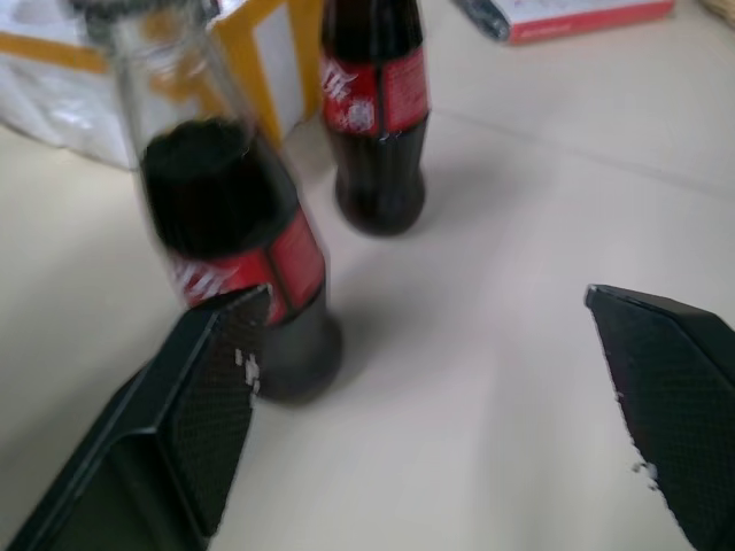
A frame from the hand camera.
From the camera, how far is the surface at (256, 217)? Roughly is fine.
Answer: 13 cm.
Is the surface at (168, 116) farther from the camera than the surface at (279, 287), or is it the other way around?
Answer: The farther one is the surface at (279, 287).
Need depth of the surface at (379, 319) from the camera. Roughly is fine.
Answer: It's roughly 25 cm from the lens.
Distance from the surface at (186, 74) to the surface at (279, 287)? Roughly is fine.
Answer: Close to 7 cm.
I need to know: is the surface at (17, 74) nearer the camera than the surface at (186, 74) is?
Answer: No.
